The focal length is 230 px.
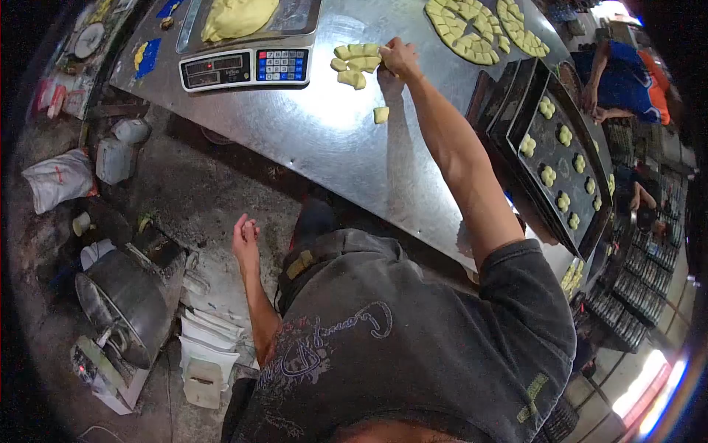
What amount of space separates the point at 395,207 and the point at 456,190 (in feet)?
1.065

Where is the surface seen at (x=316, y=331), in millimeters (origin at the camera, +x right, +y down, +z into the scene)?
(-48, 121, 241)

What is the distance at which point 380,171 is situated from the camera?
1.871 feet

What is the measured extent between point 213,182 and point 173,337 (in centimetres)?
114.5

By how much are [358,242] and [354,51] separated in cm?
46.6

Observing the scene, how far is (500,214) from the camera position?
0.754ft

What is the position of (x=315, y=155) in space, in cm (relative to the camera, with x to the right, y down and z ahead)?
(-10.1, -17.5, 52.9)

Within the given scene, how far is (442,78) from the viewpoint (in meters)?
0.497

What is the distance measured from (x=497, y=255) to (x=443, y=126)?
0.215 meters

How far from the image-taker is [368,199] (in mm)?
593

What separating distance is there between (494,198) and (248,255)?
49.0 centimetres

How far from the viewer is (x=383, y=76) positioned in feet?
1.561

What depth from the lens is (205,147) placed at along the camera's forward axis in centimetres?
122.5

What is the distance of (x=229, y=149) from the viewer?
1.261 m

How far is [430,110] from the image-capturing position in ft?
1.076

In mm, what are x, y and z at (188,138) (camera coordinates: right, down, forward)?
(-1195, -623, 1186)

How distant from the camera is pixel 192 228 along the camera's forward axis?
133.4cm
